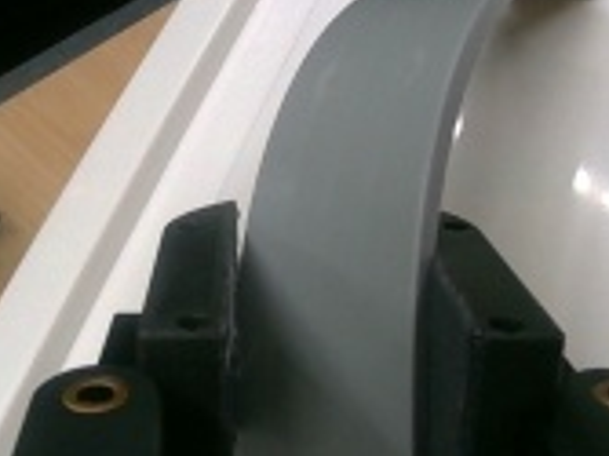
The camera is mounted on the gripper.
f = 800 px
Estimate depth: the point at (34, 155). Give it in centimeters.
51
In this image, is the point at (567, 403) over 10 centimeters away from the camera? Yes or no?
no
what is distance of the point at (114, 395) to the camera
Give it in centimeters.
7
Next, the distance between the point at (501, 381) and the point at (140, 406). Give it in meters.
0.03
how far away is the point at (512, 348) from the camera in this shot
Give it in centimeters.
7
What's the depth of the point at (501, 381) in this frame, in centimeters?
7
